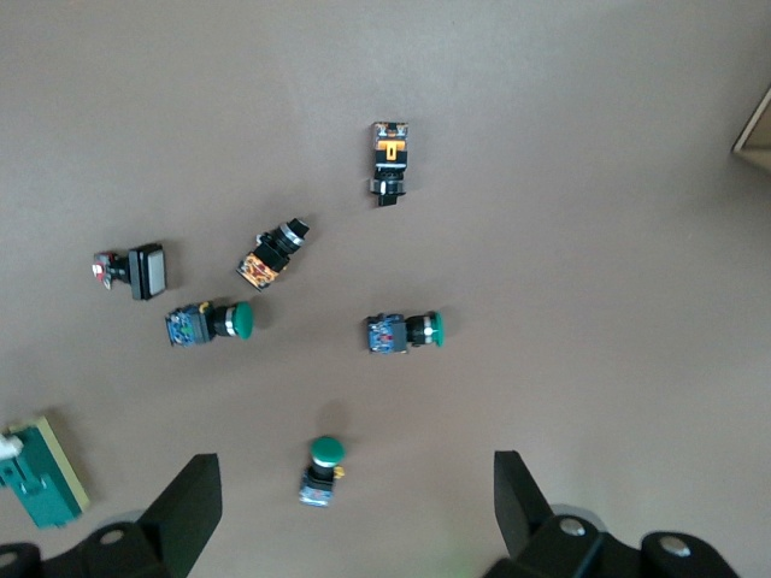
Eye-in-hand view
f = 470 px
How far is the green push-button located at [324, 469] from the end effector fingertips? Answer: 0.393 meters.
